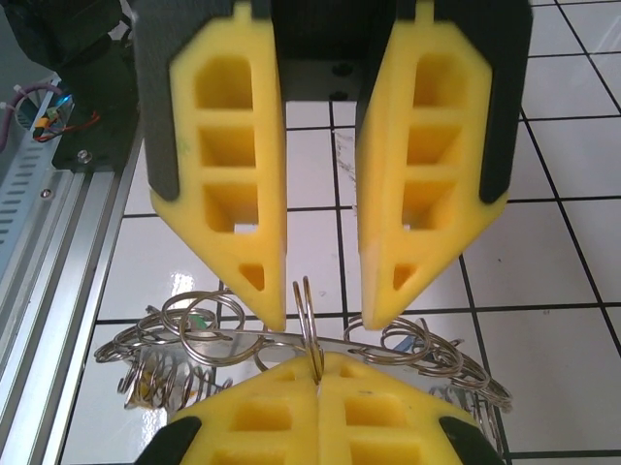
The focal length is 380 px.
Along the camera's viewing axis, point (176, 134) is 2.9 inches out.
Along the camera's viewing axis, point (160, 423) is 10.5 inches out.
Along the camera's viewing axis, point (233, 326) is 11.7 inches out.
